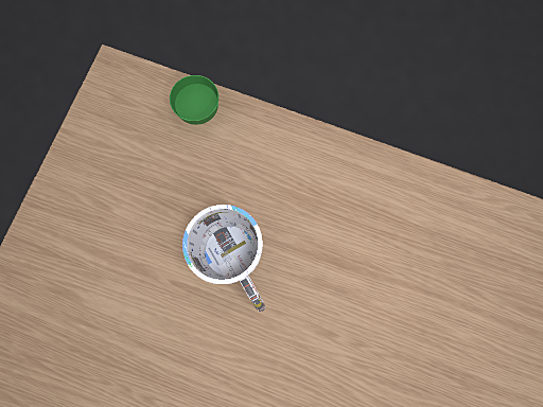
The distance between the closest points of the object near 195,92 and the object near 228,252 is 13.5cm.
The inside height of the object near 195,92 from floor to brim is 1.7cm.
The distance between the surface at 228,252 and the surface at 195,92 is 22.2cm.
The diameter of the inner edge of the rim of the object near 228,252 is 7.4cm.
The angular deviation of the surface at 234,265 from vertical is 90 deg.
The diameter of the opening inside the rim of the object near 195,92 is 6.3cm.
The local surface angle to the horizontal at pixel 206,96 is 0 deg.
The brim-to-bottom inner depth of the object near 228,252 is 8.7cm.
